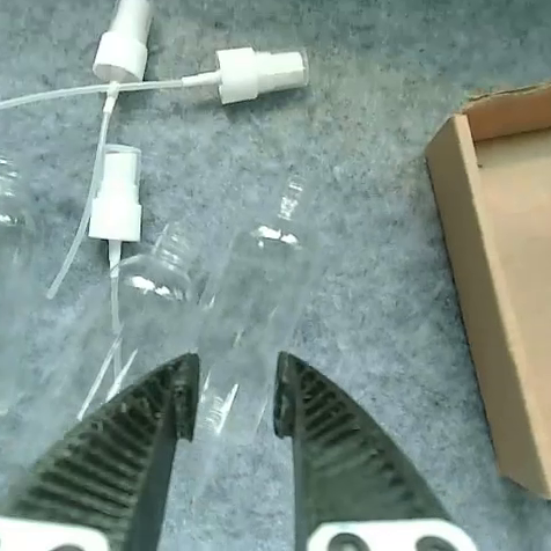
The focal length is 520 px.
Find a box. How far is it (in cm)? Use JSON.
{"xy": [467, 249], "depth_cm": 21.7}
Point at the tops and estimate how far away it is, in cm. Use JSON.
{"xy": [120, 181], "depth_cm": 23.1}
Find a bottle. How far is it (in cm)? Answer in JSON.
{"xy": [255, 285], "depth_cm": 24.3}
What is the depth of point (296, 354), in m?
0.24
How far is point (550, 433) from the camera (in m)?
0.23
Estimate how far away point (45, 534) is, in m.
0.07
